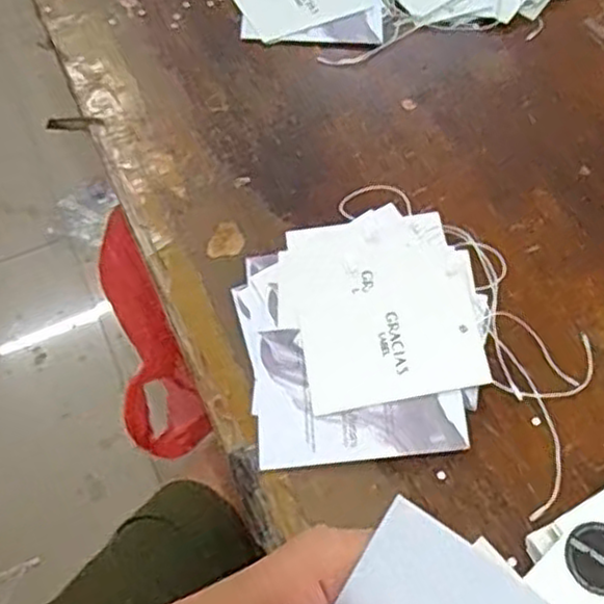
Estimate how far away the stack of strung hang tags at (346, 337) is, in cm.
39.2
